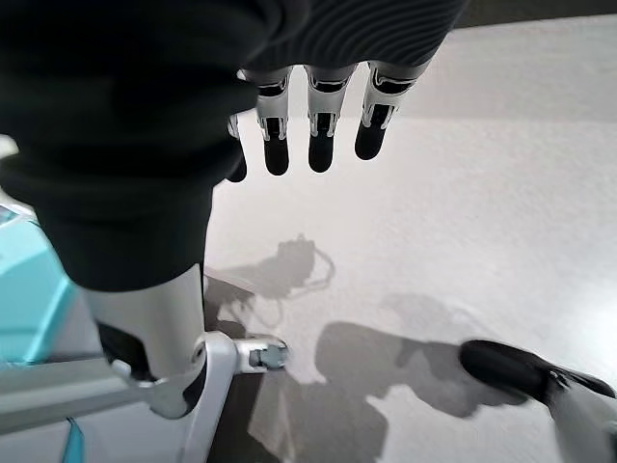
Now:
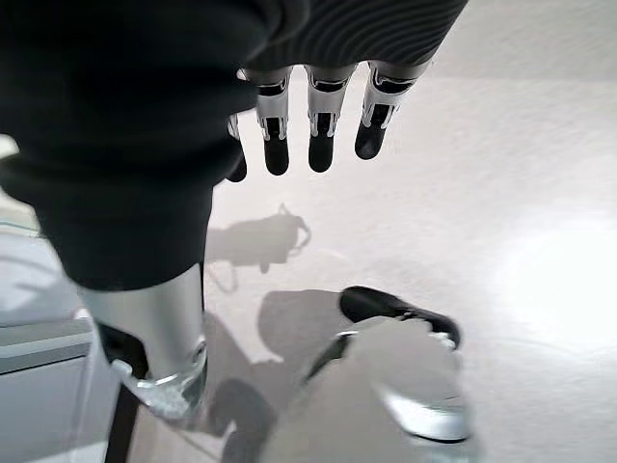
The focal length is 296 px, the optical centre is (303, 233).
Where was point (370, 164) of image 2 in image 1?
[480, 200]
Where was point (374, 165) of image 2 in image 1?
[484, 201]
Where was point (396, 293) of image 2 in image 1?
[513, 342]
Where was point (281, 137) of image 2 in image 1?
on the gripper
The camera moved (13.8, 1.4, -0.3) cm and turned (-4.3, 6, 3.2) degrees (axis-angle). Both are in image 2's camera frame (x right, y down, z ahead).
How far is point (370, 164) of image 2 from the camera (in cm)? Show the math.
In image 1: (480, 200)
Lens distortion: small
With the camera's turn undone = (480, 200) rotated by (4.3, -6, -3.2) degrees = (439, 171)
Parallax in x = 439 - 370 = 69 px
Pixels from centre = 439 - 303 = 136 px
Depth = (focal length · move right - pixels from centre · move ahead) / parallax = (296 · 13.8 - 136 · (-0.3)) / 69 = (4084.8 - (-40.8)) / 69 = 4125.6 / 69 = 59.8 cm
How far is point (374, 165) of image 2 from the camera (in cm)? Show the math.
In image 1: (484, 201)
Lens distortion: small
With the camera's turn undone = (484, 201) rotated by (4.3, -6, -3.2) degrees = (443, 172)
Parallax in x = 443 - 374 = 69 px
Pixels from centre = 443 - 303 = 140 px
Depth = (focal length · move right - pixels from centre · move ahead) / parallax = (296 · 13.8 - 140 · (-0.3)) / 69 = (4084.8 - (-42)) / 69 = 4126.8 / 69 = 59.8 cm
